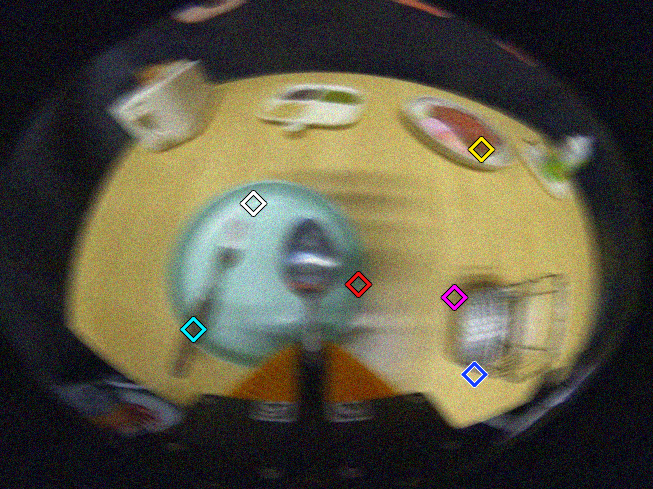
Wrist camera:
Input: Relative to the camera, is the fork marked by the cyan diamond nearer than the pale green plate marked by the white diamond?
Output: Yep
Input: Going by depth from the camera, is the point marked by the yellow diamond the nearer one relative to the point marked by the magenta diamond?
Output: Nope
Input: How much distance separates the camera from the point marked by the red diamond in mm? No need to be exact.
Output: 194 mm
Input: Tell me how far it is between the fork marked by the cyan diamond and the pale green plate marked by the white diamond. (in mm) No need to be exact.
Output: 166 mm
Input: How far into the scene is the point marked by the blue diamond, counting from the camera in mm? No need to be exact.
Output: 174 mm
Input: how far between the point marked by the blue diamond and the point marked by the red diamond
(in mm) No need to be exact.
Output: 201 mm
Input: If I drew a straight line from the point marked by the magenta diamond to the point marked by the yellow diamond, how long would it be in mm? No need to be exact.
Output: 270 mm
